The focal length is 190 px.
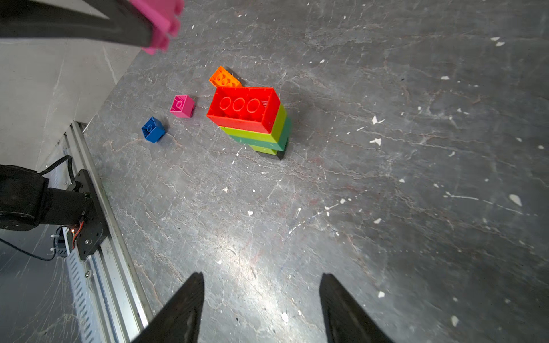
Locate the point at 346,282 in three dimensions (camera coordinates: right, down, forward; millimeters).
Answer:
(81, 103, 192)

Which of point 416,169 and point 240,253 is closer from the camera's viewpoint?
point 416,169

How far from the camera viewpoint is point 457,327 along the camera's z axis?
6.08 inches

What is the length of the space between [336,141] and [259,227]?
13.7 cm

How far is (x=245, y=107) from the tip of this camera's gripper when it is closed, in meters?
0.133

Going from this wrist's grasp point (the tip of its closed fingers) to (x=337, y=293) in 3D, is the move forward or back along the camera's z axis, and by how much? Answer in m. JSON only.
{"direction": "back", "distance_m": 0.019}

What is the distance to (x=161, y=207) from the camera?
323 millimetres

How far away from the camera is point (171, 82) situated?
0.407 m

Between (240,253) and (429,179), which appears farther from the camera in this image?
(240,253)

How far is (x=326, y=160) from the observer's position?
0.760ft

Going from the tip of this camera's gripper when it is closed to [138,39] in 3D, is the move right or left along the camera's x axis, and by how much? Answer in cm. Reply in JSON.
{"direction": "left", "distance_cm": 7.0}

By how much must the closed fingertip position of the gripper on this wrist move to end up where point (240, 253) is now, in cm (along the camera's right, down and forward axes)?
(-3.2, 4.6, 15.0)

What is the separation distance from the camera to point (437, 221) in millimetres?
176

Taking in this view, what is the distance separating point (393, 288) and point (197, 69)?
0.436 metres

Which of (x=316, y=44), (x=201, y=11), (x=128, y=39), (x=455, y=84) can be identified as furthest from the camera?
(x=201, y=11)

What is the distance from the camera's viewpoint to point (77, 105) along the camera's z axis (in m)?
0.548

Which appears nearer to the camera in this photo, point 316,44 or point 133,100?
point 316,44

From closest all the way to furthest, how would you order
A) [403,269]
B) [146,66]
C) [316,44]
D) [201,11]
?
[403,269] → [316,44] → [201,11] → [146,66]

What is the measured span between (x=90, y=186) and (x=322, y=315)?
0.498 m

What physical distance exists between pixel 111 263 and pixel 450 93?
1.730 feet

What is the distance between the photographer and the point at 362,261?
7.52 inches

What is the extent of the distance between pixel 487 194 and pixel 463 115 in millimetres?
73

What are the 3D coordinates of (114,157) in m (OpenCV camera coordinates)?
(-0.329, -0.030, 0.422)

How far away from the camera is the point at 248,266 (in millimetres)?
236

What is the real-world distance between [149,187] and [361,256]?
347 millimetres

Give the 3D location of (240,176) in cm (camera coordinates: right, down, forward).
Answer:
(-3.5, 0.7, 27.5)

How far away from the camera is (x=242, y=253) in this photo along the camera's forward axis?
244mm
